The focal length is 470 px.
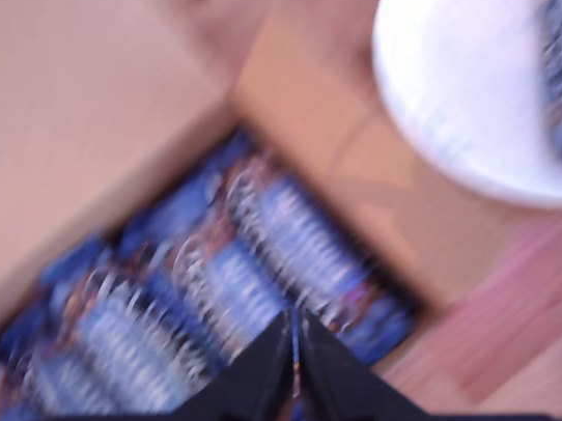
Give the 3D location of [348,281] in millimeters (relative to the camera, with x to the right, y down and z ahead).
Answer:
(32, 34, 220)

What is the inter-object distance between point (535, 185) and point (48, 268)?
0.27 m

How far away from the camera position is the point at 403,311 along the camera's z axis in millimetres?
219

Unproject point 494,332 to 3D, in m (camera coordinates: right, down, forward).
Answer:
(0.121, 0.069, 0.267)

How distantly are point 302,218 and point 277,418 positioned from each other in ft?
0.45

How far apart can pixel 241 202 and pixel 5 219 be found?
4.05 inches

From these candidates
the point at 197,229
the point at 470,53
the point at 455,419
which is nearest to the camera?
the point at 455,419

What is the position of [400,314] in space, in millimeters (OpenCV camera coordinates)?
(56, 49, 218)

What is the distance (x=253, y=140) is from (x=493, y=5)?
171 millimetres

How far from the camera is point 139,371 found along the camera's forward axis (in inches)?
8.71

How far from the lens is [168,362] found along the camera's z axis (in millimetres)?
225

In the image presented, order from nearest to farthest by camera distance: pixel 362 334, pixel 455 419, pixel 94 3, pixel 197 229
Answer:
pixel 455 419, pixel 94 3, pixel 362 334, pixel 197 229

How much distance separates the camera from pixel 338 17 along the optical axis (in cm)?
30.6

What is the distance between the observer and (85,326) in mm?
231

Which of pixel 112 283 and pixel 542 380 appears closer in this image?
pixel 112 283

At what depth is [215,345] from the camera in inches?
8.82

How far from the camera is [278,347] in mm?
104

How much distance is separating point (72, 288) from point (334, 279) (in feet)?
0.43

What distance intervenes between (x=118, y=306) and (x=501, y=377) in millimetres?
212

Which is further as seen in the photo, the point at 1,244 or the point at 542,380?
the point at 542,380

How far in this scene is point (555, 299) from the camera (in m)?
0.27

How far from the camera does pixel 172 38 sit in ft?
0.65

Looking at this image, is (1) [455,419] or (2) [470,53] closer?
(1) [455,419]
